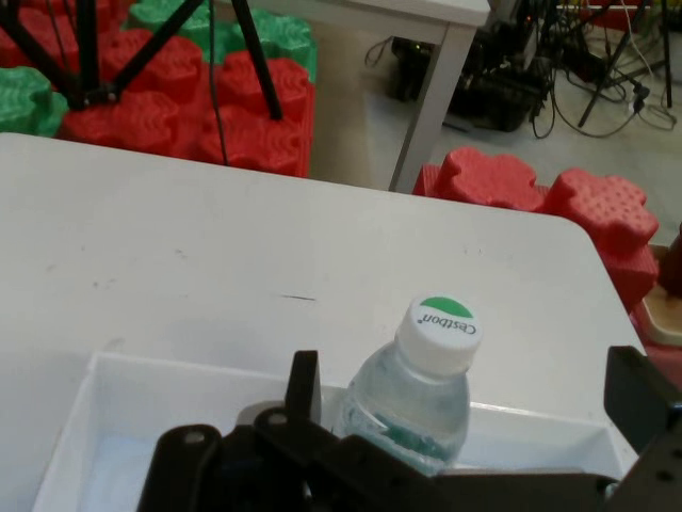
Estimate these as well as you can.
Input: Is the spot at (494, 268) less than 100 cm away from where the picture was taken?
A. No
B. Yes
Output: B
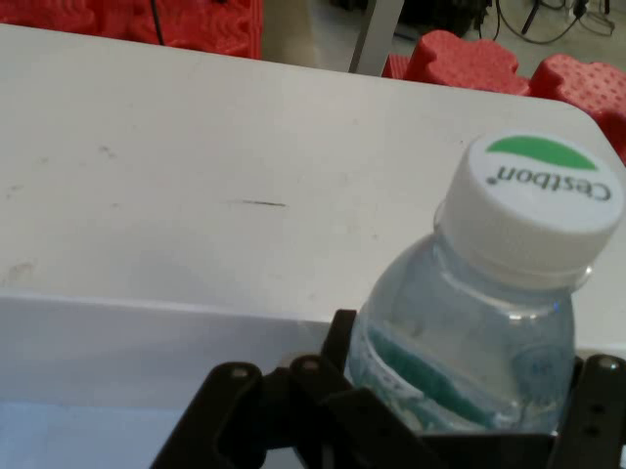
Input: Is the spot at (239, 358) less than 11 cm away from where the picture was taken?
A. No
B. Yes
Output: A
